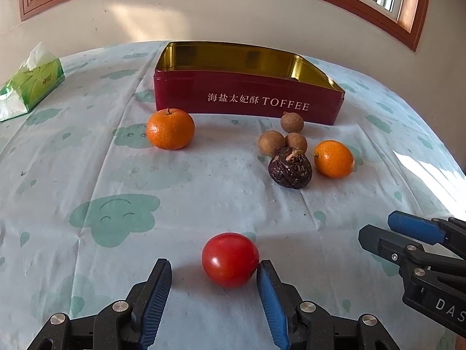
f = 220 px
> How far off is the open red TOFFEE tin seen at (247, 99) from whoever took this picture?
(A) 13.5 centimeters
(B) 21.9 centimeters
B
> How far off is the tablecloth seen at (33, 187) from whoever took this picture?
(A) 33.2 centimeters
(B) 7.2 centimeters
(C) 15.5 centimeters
C
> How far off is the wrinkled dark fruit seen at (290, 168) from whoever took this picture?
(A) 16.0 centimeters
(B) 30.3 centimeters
A
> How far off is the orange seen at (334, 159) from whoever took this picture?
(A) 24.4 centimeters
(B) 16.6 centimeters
B
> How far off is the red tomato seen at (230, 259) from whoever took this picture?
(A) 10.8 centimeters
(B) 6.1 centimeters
A
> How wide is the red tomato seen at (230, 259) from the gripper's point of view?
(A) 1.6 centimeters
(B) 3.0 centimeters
B
